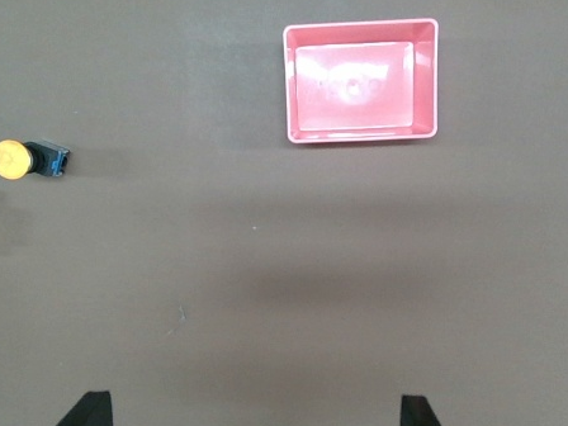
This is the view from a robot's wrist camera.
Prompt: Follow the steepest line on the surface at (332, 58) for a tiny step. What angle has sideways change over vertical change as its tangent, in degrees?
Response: 86

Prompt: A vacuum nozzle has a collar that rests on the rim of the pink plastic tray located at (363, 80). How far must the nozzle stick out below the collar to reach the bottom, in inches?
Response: 2.6

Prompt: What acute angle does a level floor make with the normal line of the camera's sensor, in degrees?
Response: 80

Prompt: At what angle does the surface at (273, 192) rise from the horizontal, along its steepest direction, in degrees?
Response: 0

